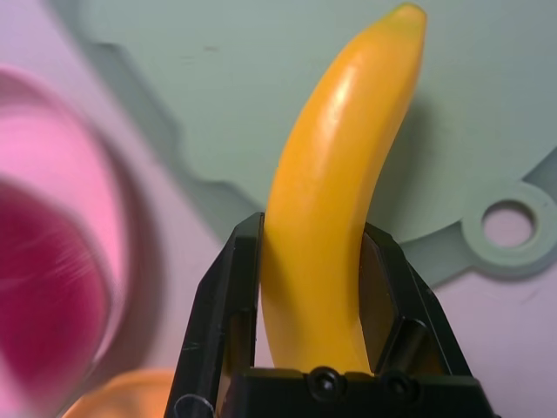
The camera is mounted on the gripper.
**Question:** Could you work out the distance between the spot at pixel (311,141) and the spot at pixel (377,347) in cm?
**Answer:** 6.2 cm

**Question:** From where this photo was taken, how far away is the spot at pixel (307,85) in cm?
**Answer:** 15.7 cm

**Question:** Could you work out the distance between the spot at pixel (307,85) and the spot at pixel (310,360) in cm?
**Answer:** 11.6 cm

